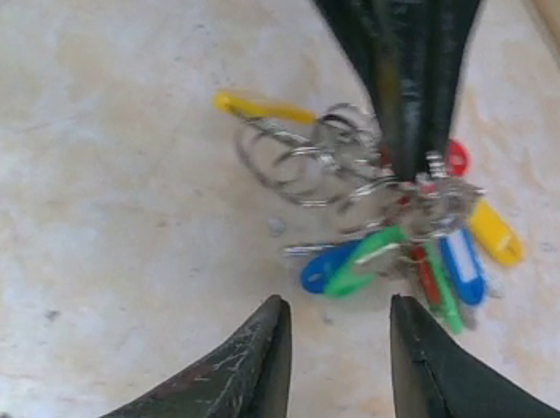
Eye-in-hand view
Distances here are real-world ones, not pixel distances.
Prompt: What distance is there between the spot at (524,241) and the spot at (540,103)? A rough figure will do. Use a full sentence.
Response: A string stretched from the spot at (524,241) to the spot at (540,103) would measure 90 mm.

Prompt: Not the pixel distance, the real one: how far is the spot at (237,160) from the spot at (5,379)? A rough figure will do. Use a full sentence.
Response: The distance separating the spot at (237,160) and the spot at (5,379) is roughly 117 mm.

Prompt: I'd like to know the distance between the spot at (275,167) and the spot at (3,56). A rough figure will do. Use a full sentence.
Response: As the crow flies, the spot at (275,167) to the spot at (3,56) is 111 mm.

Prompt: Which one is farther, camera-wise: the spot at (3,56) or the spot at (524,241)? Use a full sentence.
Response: For the spot at (3,56) versus the spot at (524,241), the deeper object is the spot at (524,241).

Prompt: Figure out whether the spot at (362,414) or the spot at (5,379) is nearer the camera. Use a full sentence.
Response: Of the spot at (5,379) and the spot at (362,414), the camera is closer to the spot at (5,379).

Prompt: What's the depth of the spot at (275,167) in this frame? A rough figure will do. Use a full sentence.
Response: The image puts the spot at (275,167) at a depth of 267 mm.

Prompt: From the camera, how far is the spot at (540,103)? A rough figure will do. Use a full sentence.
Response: From the lens, the spot at (540,103) is about 341 mm away.

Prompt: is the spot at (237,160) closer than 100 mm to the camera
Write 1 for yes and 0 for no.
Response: 0

